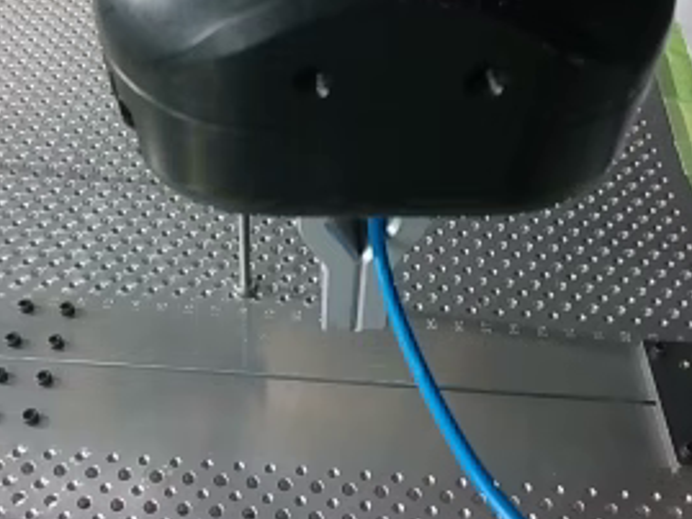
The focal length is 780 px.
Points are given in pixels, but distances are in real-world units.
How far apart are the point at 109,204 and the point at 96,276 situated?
0.259 ft

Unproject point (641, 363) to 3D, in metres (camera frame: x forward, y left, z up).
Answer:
(0.570, -0.208, -0.074)

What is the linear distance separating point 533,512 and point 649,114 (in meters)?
0.442

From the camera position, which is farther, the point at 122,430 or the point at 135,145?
the point at 135,145

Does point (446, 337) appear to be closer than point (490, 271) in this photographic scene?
Yes

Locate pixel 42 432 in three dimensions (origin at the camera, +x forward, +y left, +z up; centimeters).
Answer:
(49.4, 19.6, -11.2)

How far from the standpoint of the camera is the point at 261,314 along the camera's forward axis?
572mm

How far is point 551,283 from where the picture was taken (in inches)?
24.22

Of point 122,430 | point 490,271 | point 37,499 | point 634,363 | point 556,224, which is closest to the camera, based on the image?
point 37,499

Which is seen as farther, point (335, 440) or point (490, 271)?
point (490, 271)

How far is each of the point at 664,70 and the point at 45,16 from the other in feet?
2.115

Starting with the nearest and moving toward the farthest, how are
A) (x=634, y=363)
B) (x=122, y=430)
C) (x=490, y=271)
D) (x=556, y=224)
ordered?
(x=122, y=430), (x=634, y=363), (x=490, y=271), (x=556, y=224)

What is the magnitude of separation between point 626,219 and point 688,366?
0.149 meters

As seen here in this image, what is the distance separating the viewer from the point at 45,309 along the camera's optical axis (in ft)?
1.835

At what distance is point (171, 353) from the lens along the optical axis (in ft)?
1.781

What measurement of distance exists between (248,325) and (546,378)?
0.213 metres

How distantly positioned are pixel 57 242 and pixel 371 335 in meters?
0.257

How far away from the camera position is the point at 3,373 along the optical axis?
51.7cm

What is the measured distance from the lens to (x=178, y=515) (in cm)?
46.6

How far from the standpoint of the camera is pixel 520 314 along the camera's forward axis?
1.944ft

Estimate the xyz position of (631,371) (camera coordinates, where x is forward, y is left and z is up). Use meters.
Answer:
(0.567, -0.200, -0.079)

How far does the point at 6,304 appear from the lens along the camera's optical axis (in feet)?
1.832

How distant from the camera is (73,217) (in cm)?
62.3
